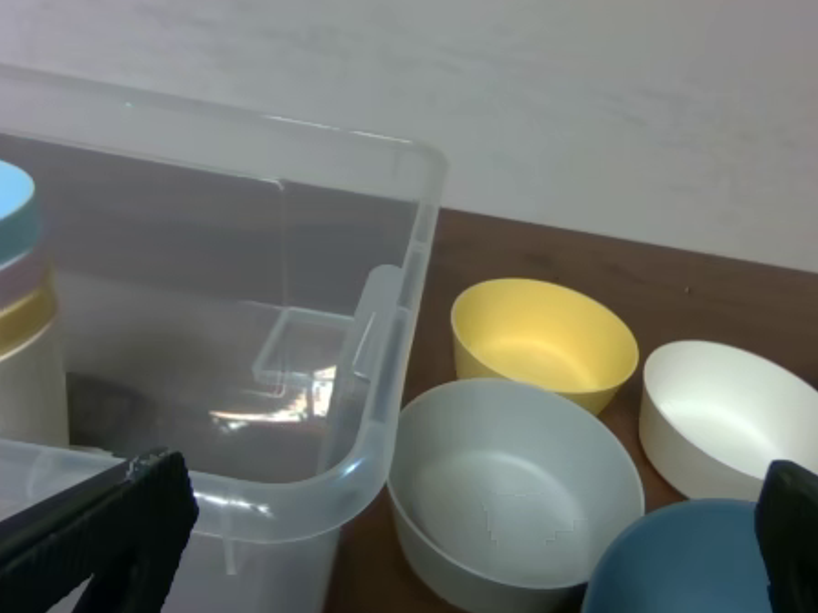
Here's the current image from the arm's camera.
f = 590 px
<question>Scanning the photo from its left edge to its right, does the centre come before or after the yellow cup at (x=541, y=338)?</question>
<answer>Before</answer>
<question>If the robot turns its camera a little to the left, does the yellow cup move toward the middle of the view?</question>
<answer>No</answer>
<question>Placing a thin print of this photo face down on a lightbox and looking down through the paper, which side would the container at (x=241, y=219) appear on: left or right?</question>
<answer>Right</answer>
